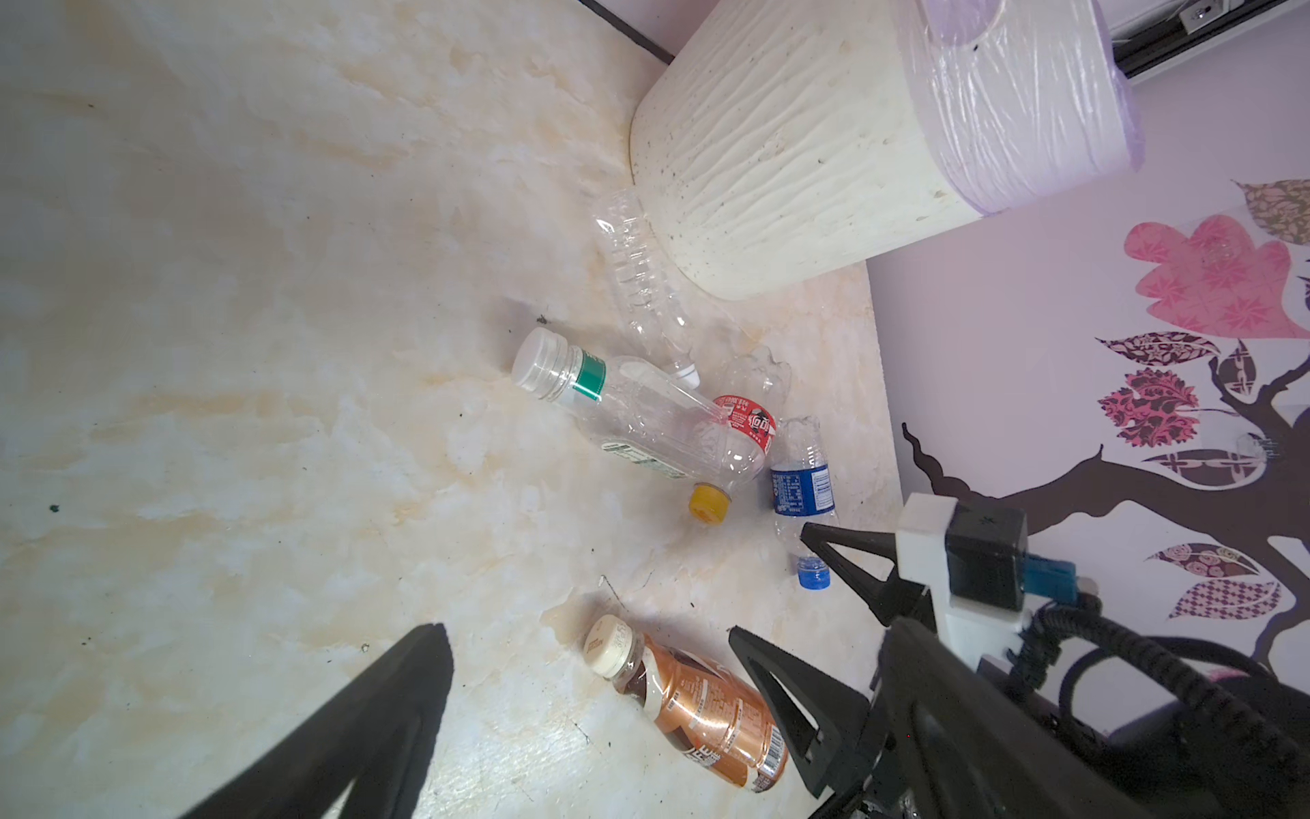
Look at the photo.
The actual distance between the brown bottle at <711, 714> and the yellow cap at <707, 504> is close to 5.1 in.
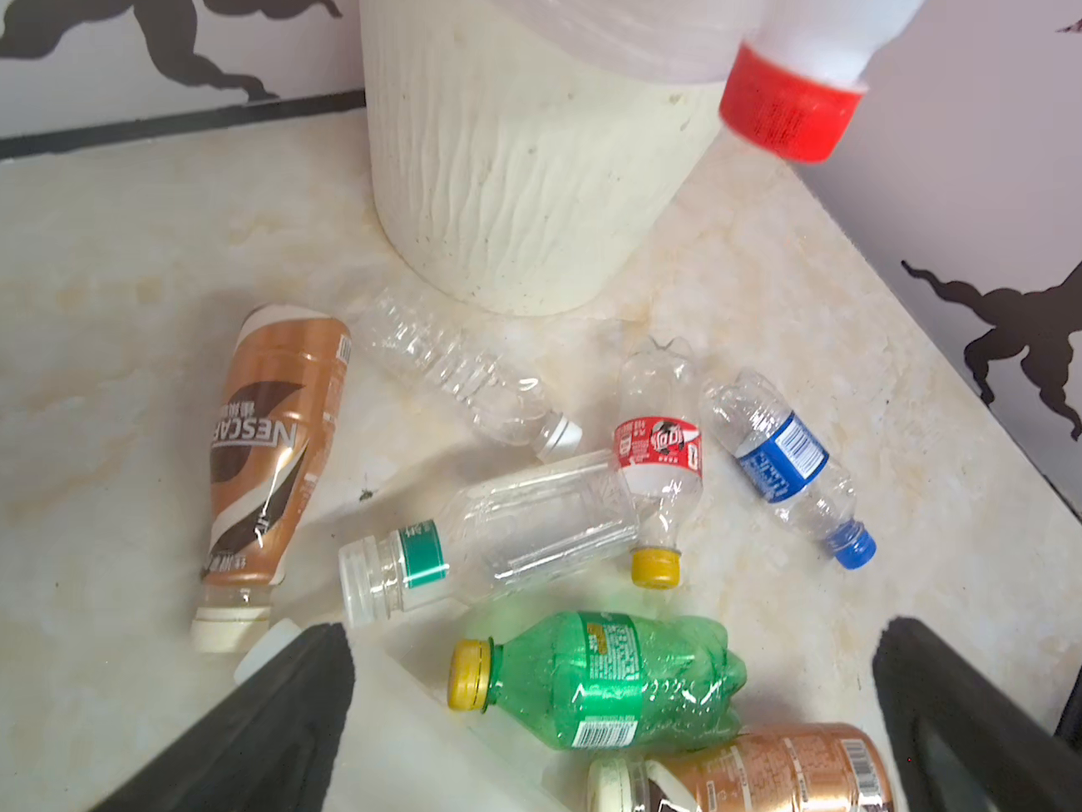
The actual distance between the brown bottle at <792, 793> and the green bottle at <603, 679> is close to 4.6 in.
